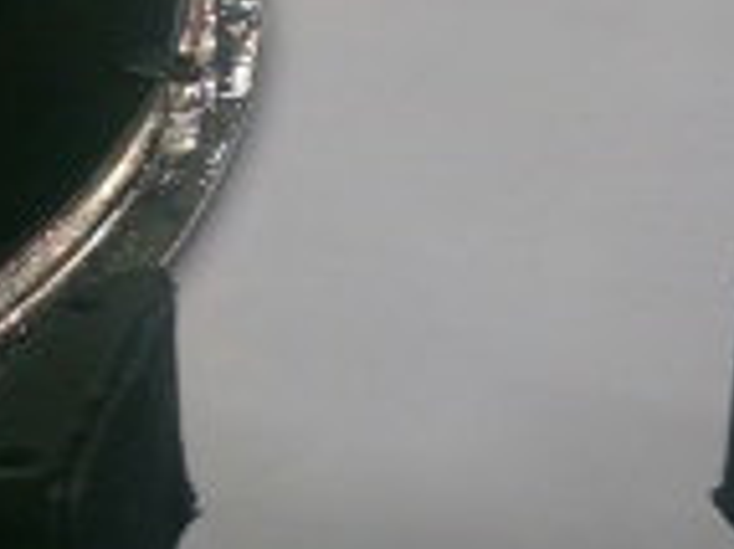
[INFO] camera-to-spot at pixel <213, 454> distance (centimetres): 14
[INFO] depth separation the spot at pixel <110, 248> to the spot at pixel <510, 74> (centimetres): 3
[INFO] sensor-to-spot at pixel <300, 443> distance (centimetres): 14
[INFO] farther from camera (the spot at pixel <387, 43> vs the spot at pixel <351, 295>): spot at pixel <387, 43>
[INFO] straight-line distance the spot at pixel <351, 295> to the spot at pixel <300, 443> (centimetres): 3
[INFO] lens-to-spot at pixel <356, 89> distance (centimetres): 19
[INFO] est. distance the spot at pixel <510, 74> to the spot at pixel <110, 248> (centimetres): 8
